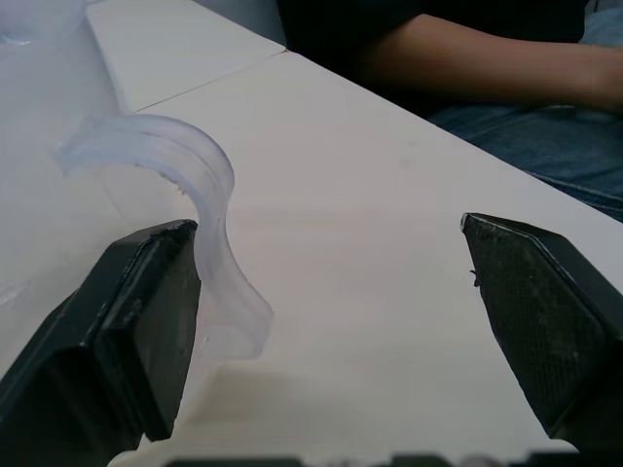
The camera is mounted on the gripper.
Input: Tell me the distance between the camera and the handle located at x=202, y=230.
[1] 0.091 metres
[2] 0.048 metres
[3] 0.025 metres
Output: [1]
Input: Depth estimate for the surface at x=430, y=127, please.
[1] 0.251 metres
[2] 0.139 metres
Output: [1]
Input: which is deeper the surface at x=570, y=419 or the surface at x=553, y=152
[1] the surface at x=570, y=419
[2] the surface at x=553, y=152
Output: [2]
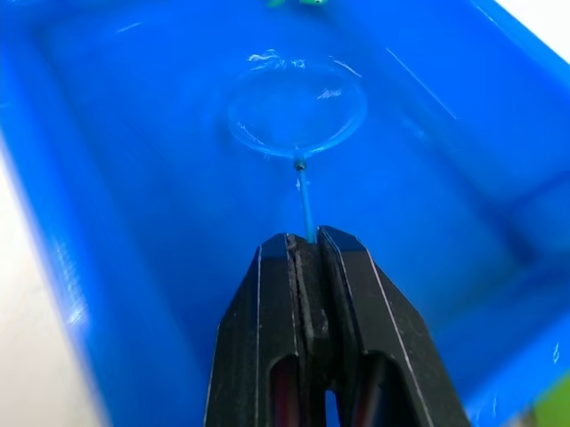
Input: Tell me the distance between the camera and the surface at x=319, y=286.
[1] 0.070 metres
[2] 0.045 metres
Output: [1]
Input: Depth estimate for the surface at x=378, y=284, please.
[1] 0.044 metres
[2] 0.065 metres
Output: [2]
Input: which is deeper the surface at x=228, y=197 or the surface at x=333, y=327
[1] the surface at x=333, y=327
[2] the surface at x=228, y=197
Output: [2]
